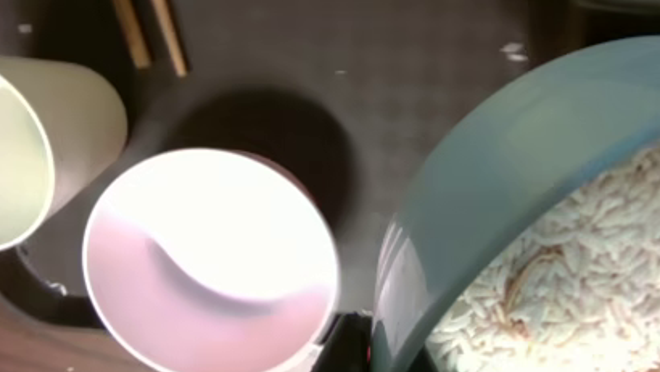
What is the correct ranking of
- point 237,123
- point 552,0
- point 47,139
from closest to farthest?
point 47,139
point 552,0
point 237,123

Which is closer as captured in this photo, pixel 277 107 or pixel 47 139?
pixel 47 139

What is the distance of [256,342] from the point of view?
0.910 feet

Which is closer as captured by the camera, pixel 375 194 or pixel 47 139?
pixel 47 139

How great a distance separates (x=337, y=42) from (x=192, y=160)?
0.09 meters

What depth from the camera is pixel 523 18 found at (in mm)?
234

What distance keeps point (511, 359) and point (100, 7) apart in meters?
0.23

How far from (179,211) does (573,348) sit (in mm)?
198

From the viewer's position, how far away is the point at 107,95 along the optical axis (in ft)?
0.82

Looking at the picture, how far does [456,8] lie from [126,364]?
26.3 centimetres

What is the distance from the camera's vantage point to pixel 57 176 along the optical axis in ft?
0.66

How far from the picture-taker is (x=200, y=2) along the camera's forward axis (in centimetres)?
24.4

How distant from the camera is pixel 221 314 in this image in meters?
0.29

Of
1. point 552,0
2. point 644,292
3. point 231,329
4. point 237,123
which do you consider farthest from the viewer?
point 231,329

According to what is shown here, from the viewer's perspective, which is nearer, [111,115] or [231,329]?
[111,115]

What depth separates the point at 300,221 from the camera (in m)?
0.26

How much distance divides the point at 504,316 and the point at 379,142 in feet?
0.46

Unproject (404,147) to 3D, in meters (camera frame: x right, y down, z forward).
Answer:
(0.037, -0.019, 0.257)

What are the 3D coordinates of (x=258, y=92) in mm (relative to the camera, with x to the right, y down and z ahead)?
(-34, -45, 255)

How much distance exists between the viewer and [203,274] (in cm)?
28.5

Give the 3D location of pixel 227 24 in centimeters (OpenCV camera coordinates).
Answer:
(-4.7, -7.6, 24.6)

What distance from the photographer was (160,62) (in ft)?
0.83

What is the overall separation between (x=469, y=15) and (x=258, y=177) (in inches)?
4.92
